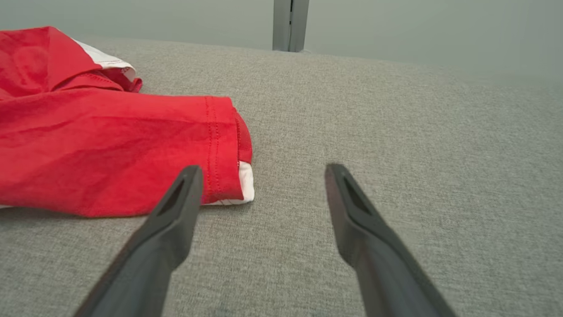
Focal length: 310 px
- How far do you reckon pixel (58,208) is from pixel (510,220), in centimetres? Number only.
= 26.6
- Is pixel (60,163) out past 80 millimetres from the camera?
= yes
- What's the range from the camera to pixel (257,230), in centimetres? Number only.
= 17.5
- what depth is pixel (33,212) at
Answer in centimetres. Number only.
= 16.9
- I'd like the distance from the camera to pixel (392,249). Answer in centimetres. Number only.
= 7.9
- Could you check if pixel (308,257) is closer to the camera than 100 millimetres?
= no
